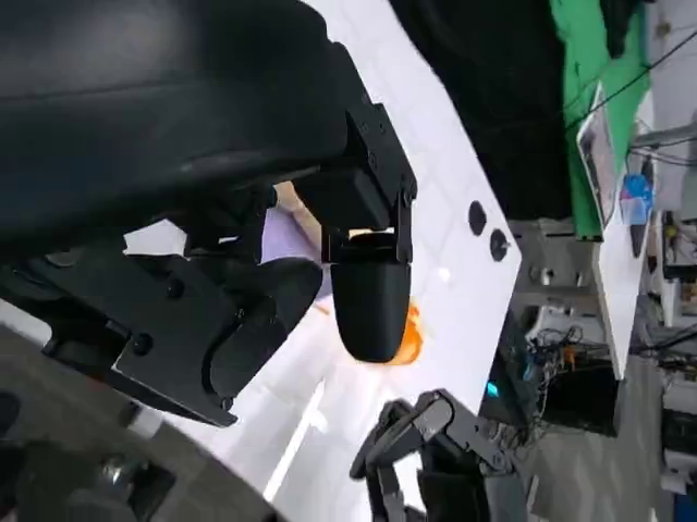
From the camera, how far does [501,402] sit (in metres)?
1.321

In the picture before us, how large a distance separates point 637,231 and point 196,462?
57.69 inches

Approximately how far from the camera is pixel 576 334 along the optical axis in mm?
2229

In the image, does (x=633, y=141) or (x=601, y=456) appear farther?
(x=601, y=456)

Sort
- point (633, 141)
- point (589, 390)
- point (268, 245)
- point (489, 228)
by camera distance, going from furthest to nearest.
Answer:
point (589, 390) → point (633, 141) → point (489, 228) → point (268, 245)

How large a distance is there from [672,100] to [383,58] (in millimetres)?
1701

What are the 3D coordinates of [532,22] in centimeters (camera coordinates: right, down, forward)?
(30.9, -42.1, 73.8)

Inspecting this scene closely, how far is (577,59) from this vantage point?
2.558 ft

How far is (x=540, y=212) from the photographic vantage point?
100.7 cm

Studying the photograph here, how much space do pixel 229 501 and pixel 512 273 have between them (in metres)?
0.960

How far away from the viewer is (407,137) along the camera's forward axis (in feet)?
1.807

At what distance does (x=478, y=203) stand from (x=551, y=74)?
0.313 metres

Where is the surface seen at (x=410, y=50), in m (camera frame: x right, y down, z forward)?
(0.073, -0.278, 0.556)

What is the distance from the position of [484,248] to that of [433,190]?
0.560 feet

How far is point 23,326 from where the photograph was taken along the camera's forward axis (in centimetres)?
24.7

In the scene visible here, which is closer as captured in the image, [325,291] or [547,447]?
[325,291]

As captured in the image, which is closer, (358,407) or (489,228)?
(358,407)

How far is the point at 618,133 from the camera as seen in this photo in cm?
108.3

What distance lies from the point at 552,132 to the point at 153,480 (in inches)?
45.80

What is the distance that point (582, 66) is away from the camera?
80.3 cm

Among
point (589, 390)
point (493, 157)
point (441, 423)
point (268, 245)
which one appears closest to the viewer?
point (441, 423)

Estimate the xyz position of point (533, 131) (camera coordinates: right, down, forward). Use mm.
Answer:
(367, -272, 878)

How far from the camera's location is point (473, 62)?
0.825 meters
